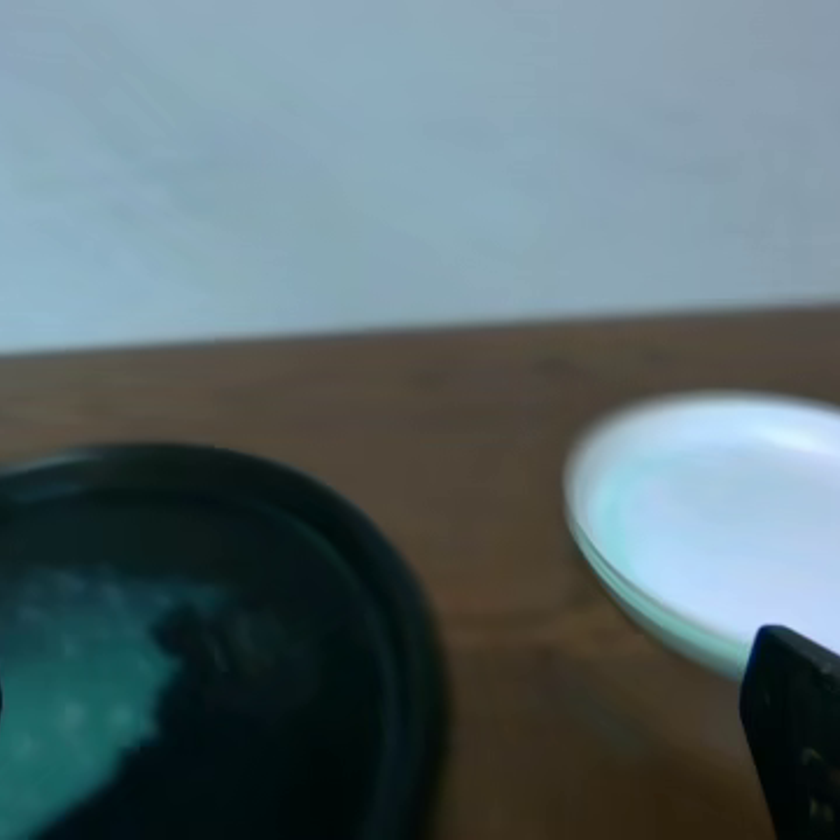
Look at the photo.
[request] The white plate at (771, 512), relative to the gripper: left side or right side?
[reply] right
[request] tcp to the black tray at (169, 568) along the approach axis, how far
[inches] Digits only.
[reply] 9.5
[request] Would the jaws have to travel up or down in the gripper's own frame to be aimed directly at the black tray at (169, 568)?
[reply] down
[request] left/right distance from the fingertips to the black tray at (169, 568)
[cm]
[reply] left: 9.6
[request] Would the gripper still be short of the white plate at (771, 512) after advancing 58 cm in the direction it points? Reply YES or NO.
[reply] NO.
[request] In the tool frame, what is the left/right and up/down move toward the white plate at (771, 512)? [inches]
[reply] right: 7.8 / down: 4.8
